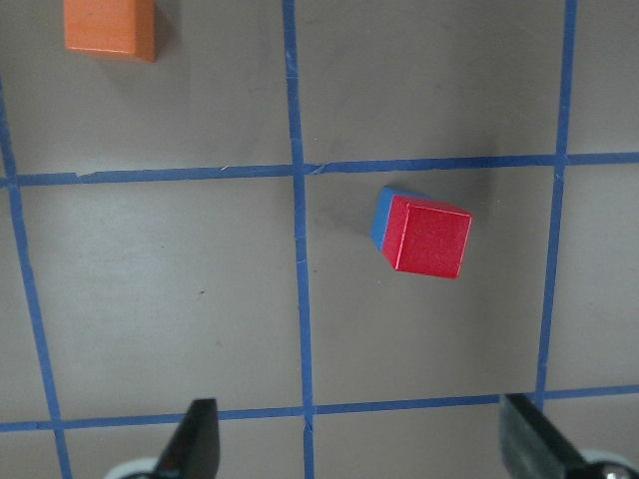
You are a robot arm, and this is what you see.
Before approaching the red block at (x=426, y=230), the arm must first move 2.4 inches to the right and 1.8 inches up.
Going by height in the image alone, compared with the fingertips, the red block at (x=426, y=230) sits higher.
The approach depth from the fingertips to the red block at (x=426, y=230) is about 6.8 inches.
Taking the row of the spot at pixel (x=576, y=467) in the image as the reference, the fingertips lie above it.
